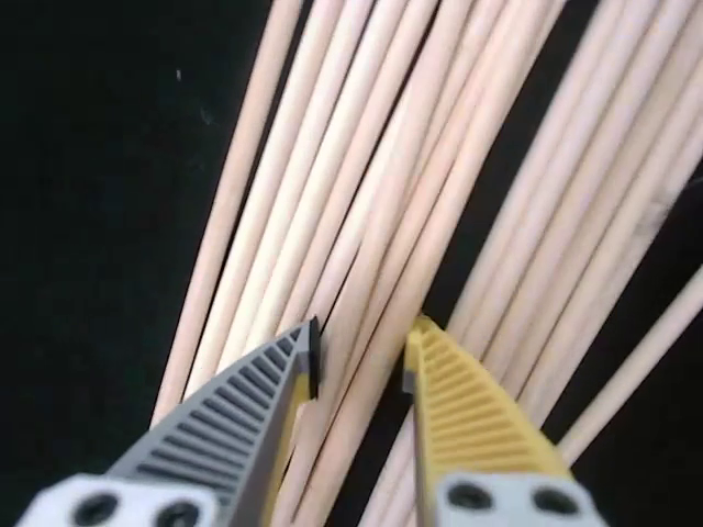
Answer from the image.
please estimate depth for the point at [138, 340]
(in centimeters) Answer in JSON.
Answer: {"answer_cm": 13.0}
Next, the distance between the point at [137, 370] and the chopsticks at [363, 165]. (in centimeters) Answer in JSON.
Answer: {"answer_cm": 8.0}
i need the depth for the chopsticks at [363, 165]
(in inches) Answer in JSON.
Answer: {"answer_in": 4.5}
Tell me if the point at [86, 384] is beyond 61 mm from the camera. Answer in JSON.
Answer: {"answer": true}
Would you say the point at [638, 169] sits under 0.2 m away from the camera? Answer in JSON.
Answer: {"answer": true}
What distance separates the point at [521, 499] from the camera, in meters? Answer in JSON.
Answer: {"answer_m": 0.072}
